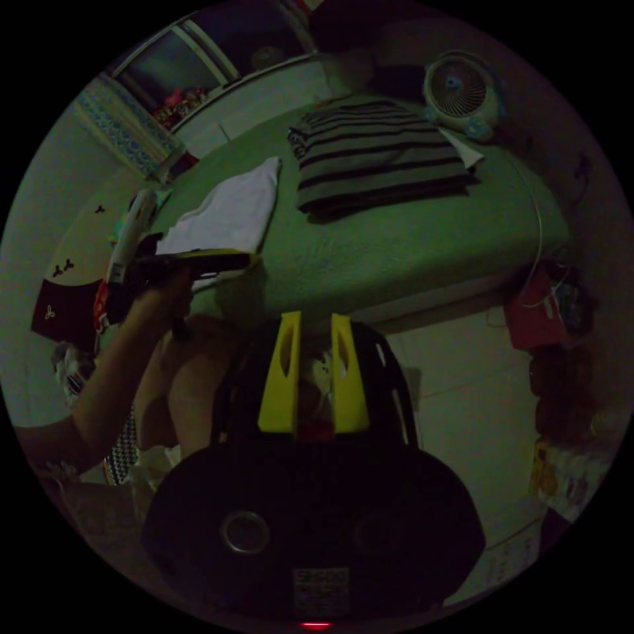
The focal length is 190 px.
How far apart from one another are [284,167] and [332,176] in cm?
37.4

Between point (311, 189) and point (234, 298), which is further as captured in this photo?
point (234, 298)

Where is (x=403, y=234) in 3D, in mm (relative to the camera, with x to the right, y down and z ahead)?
(149, -154, 283)

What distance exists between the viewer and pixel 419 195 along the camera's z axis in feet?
0.89

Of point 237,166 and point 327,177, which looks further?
point 237,166

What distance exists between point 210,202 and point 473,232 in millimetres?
860

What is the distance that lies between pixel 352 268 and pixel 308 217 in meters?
0.16

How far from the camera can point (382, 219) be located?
29.8 centimetres

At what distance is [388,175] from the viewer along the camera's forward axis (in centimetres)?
25.3

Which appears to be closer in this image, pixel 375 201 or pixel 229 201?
pixel 375 201

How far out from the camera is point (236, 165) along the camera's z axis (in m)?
0.70

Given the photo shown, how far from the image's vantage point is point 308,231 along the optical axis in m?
0.35

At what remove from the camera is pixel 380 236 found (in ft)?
0.97

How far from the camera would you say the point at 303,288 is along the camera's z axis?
0.35 meters

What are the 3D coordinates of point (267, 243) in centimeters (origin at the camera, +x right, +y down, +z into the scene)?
(-11.4, -17.9, 38.5)

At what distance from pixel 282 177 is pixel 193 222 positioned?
1.333ft

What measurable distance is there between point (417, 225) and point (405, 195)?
0.06m

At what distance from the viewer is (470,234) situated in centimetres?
24.5

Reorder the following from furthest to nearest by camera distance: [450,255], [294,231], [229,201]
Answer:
[229,201] → [294,231] → [450,255]

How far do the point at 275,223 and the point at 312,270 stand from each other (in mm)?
174

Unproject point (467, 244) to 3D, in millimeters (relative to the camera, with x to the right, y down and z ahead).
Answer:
(264, -139, 248)

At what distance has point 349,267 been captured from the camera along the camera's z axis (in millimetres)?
314

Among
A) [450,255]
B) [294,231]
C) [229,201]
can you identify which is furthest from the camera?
[229,201]
